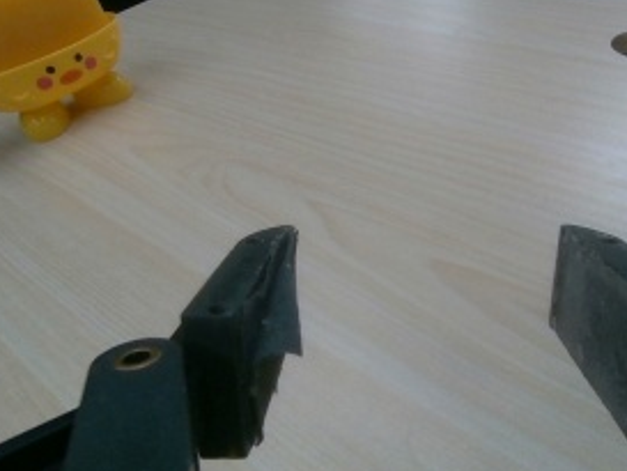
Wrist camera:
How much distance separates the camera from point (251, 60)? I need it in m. 0.438 metres.
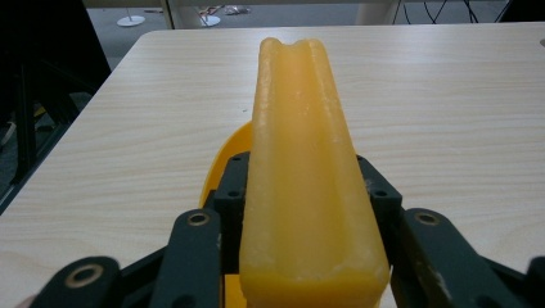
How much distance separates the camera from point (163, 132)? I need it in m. 0.232 metres.
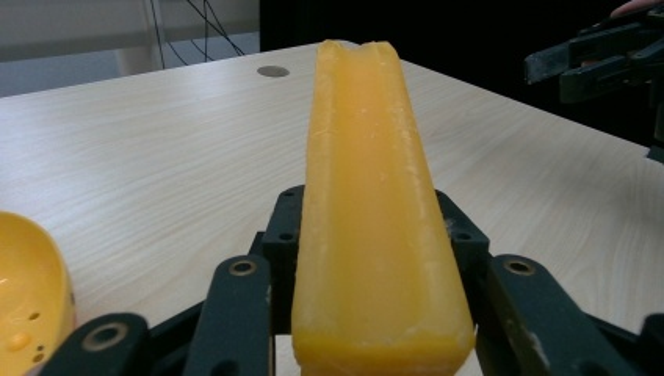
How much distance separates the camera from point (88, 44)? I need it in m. 1.443 metres.
